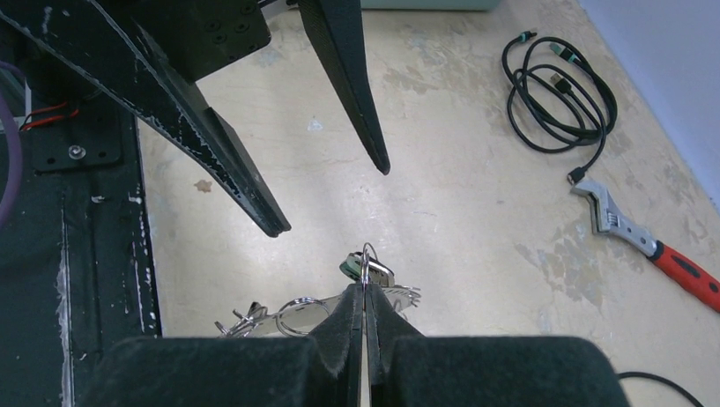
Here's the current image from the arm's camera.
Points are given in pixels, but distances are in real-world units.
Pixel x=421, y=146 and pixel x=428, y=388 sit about 43.9 centimetres from each other.
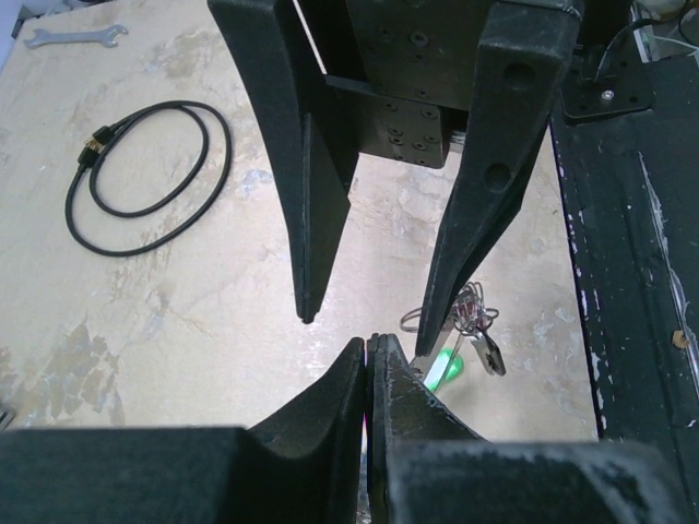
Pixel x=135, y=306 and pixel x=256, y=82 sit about 36.1 centimetres from each other.
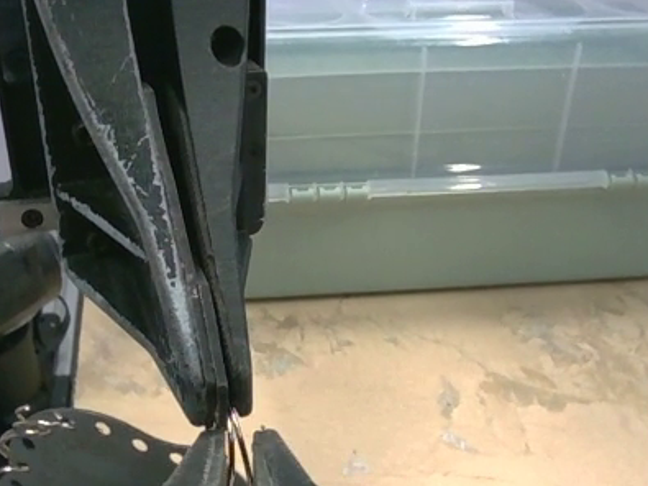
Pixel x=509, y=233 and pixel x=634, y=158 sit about 10.5 centimetres from each other.
